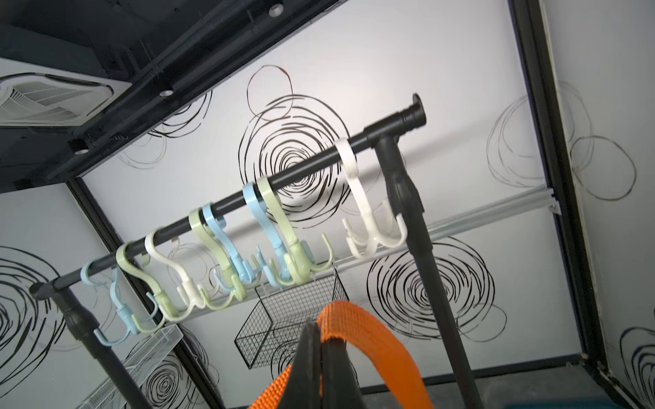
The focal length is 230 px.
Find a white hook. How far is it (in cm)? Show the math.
Location: (376, 237)
Edge pixels: (341, 138), (380, 243)
Size in pixels = √((380 - 341)² + (243 - 138)²) = 112 px
Real size ≈ 11.9 cm
Distance = focal length · real size / size in pixels = 230 · 11.9 / 112 = 24.4 cm
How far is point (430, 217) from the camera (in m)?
0.575
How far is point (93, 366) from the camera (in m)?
0.642
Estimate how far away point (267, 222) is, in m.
0.289
